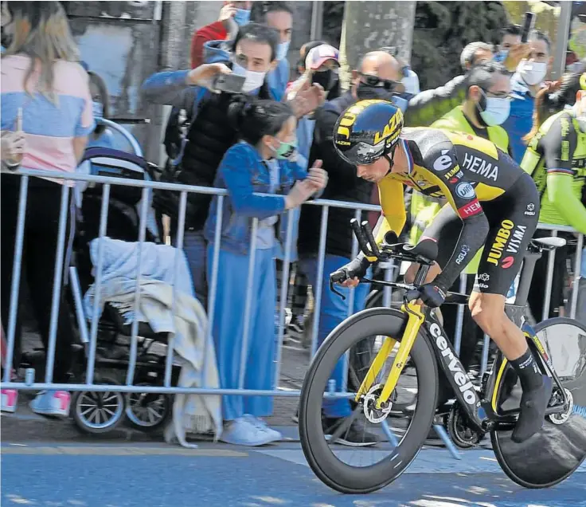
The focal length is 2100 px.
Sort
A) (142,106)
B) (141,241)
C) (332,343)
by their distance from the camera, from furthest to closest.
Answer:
(142,106) → (141,241) → (332,343)

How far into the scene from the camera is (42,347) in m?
12.1

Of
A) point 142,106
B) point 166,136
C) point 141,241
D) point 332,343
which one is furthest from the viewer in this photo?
point 142,106

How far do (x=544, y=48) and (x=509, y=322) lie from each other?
757 cm

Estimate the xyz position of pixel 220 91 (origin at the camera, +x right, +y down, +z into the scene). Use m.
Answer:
(-0.41, -0.93, 12.06)

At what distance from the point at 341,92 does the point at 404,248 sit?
22.1 feet

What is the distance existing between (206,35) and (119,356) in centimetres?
296

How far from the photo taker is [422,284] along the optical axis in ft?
31.8

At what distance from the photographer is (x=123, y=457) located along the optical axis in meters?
10.5

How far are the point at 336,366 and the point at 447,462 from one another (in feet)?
7.01

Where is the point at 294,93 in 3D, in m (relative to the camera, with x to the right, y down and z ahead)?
(0.01, -1.02, 13.37)

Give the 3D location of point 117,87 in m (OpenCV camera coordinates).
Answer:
(-1.63, -1.54, 19.47)

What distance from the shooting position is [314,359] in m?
9.27

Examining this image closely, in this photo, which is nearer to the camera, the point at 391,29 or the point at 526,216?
the point at 526,216

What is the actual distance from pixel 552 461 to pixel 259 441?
1.76m

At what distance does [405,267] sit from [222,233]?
41.3 inches

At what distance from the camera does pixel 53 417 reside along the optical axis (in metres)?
11.8

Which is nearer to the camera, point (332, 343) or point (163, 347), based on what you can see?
point (332, 343)

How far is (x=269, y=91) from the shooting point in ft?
41.7

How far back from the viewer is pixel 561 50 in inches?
906

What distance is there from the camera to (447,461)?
1142cm

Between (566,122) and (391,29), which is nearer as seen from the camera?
(566,122)

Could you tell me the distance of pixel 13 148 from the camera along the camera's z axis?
34.8ft
